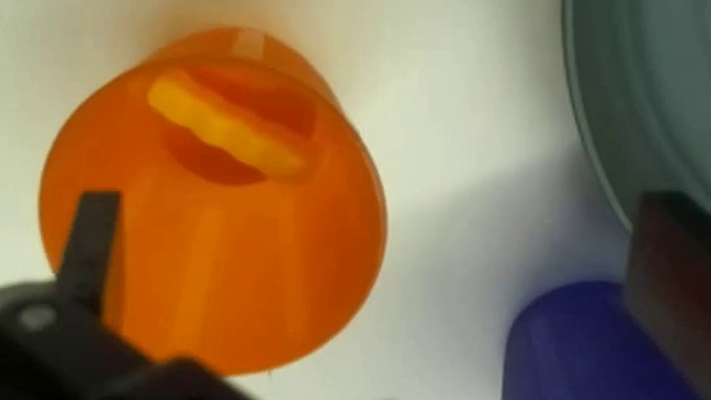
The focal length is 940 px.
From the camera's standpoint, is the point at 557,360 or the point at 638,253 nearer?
the point at 638,253

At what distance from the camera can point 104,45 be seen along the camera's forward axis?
27.0 centimetres

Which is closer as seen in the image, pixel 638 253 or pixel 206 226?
pixel 638 253

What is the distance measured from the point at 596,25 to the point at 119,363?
0.174 metres

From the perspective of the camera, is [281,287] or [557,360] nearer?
[281,287]

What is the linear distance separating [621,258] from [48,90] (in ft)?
0.597

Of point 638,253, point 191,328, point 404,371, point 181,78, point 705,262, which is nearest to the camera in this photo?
point 705,262

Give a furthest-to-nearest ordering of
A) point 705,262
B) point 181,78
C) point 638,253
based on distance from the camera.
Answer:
point 181,78 > point 638,253 > point 705,262

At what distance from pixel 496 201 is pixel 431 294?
0.037 metres

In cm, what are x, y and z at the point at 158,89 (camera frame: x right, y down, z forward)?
(-5.5, -3.1, 25.7)

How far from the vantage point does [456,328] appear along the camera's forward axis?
1.036ft

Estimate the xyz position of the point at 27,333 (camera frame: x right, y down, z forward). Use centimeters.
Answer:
(-3.9, 1.6, 11.0)

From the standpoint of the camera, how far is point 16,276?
0.303 meters

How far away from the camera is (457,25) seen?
0.273 metres

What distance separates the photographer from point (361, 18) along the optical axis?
27.1 cm

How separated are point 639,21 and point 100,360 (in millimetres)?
193

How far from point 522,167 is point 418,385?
0.083 m

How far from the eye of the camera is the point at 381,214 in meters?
0.213

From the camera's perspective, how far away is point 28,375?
0.345 feet

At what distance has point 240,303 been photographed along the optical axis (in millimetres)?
240

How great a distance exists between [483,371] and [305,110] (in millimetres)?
110

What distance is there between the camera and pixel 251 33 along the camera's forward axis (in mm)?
266

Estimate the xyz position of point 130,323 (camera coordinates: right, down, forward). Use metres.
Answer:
(-0.055, 0.030, 0.228)
